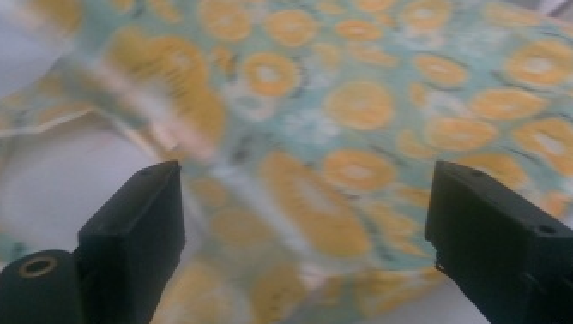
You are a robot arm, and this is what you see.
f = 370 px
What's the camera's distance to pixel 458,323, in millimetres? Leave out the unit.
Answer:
191
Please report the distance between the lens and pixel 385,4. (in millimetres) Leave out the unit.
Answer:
389
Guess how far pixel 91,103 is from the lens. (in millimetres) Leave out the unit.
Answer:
284
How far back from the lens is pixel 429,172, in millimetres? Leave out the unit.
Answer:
231
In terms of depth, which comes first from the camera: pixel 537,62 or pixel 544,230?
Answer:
pixel 544,230
